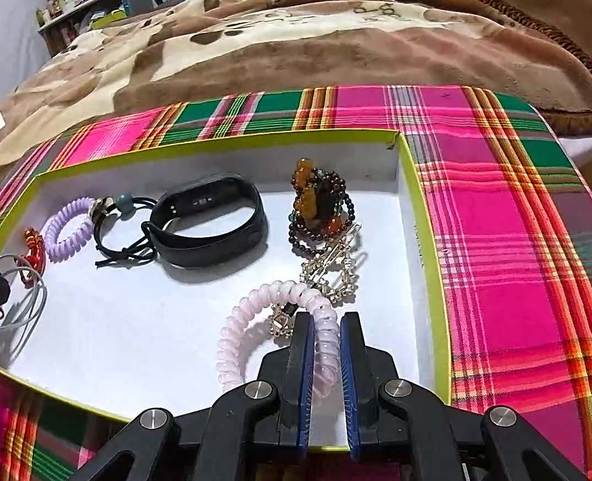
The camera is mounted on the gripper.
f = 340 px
distant one of the spot at pixel 80,5, the spot at pixel 499,134 - the spot at pixel 80,5
measured distance the spot at pixel 175,315 to the spot at pixel 79,302 - 7.1 cm
depth at the spot at pixel 213,314 - 15.1 cm
